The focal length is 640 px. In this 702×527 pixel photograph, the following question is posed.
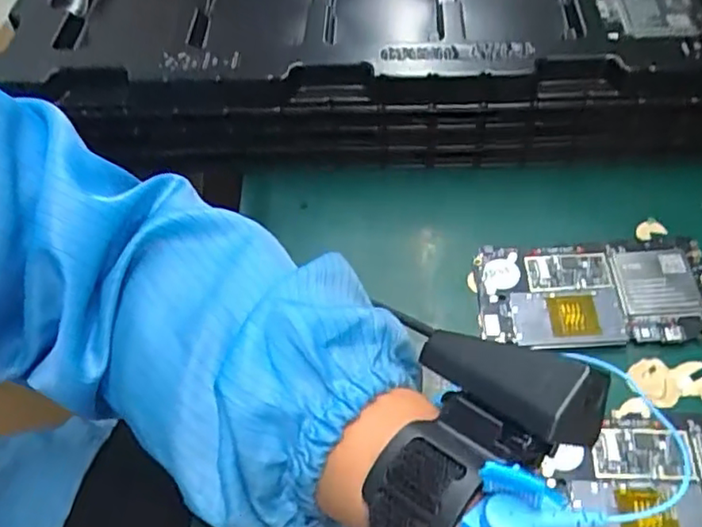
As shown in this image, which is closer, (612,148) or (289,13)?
(612,148)

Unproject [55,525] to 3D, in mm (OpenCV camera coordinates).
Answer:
(-186, 167, 411)

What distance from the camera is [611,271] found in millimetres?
344

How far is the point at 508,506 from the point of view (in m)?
0.196

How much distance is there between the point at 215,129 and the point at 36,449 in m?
0.254

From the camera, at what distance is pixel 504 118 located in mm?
382

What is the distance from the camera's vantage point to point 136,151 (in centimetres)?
40.6

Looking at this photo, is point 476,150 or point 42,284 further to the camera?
point 476,150

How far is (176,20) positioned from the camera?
0.434m

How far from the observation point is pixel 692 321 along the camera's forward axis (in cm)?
32.2

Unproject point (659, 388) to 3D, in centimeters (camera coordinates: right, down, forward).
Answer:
(15.4, 6.2, 30.6)

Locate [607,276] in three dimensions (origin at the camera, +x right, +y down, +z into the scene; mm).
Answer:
(142, 7, 344)

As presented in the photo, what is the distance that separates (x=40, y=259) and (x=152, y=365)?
63 mm

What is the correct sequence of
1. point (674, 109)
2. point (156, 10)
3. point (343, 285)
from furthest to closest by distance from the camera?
point (156, 10)
point (674, 109)
point (343, 285)

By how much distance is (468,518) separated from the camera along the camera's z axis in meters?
0.200

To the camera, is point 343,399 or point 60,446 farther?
point 60,446

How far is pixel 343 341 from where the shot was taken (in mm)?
251

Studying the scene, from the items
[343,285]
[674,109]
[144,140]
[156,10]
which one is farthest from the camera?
[156,10]

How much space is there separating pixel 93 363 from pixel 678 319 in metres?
0.288

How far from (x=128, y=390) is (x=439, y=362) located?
133 mm

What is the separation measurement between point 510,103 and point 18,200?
0.864 feet

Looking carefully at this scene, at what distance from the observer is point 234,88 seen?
373 mm

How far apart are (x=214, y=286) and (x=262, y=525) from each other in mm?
101
